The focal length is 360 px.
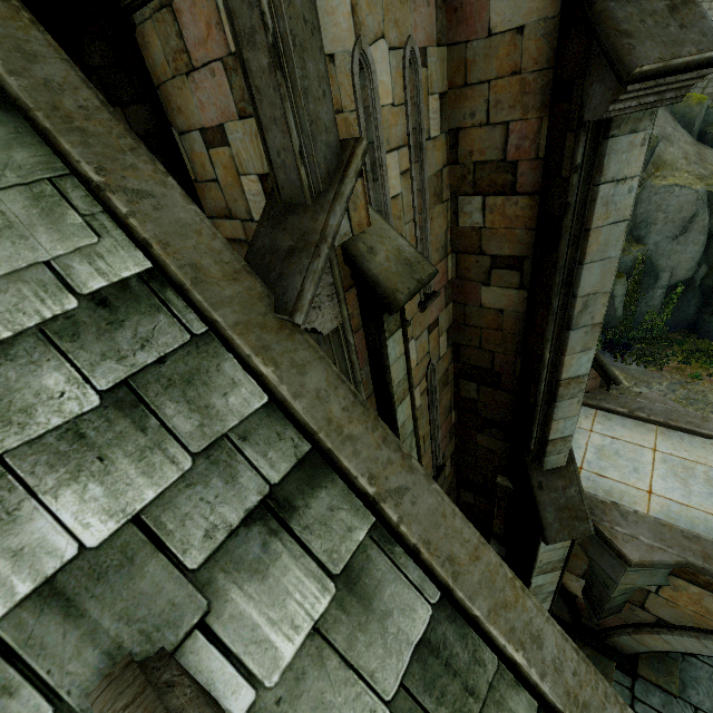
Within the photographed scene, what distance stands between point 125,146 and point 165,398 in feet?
6.80

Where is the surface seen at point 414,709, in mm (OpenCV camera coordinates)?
(418, 2519, 2547)

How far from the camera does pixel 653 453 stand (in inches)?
329

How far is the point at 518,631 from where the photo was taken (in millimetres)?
3043

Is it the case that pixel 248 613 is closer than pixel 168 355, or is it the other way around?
pixel 248 613

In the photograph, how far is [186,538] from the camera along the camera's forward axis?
2.23 metres

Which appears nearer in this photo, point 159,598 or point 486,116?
point 159,598

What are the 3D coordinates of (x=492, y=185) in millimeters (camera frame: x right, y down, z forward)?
(1925, -2412, 5027)

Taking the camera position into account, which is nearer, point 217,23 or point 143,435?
point 143,435

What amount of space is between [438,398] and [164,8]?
6.38m

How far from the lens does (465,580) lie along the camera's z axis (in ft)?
9.71

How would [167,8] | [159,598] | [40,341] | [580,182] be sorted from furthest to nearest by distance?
[580,182] → [167,8] → [40,341] → [159,598]

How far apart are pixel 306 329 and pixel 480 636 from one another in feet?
9.74

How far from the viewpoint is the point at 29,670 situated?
1.74 metres

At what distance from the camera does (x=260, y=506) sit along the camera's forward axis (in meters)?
2.51

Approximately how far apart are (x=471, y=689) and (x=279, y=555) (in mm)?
1938

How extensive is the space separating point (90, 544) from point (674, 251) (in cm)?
2487

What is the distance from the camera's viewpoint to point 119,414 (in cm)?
229

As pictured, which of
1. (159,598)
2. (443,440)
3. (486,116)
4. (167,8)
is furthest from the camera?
(443,440)

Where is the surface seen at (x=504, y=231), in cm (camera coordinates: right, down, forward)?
(219, -186, 528)

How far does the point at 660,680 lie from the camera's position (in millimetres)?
8602

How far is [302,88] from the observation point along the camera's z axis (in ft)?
8.76

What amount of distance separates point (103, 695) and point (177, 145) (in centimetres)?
480
